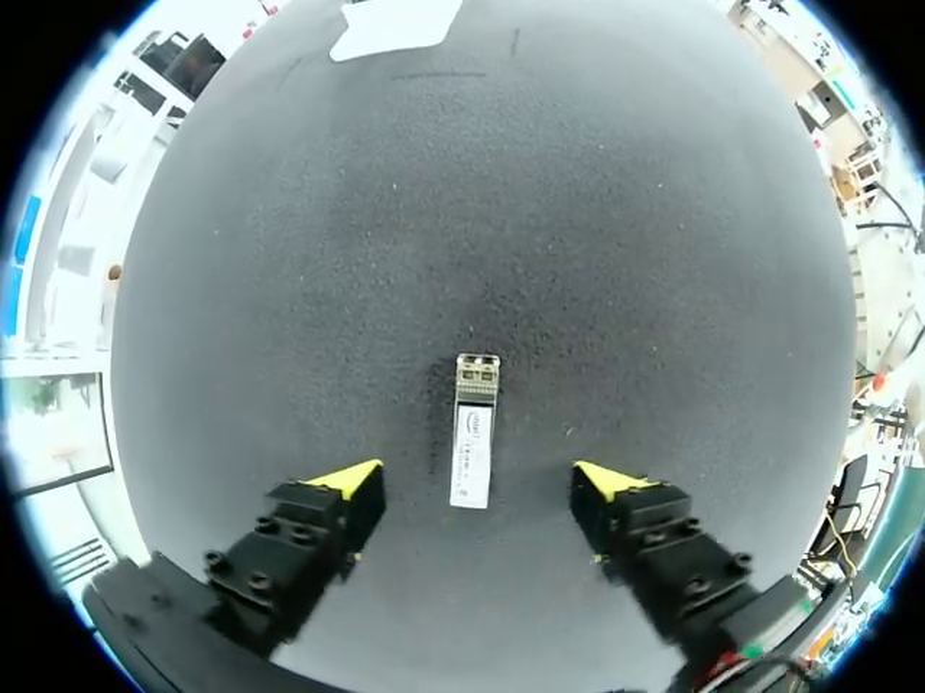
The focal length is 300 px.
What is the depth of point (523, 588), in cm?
10.3
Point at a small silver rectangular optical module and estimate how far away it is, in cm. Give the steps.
Position in the image: (477, 368)
Edge pixels: (454, 430), (492, 432)
Span in pixels = sqrt((492 - 454)^2 + (432 - 430)^2) = 38 px
True span ≈ 1.3 cm
Depth = focal length * true span / span in pixels = 300 * 1.3 / 38 = 10.3 cm
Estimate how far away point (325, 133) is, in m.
0.11
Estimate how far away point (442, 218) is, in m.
0.11
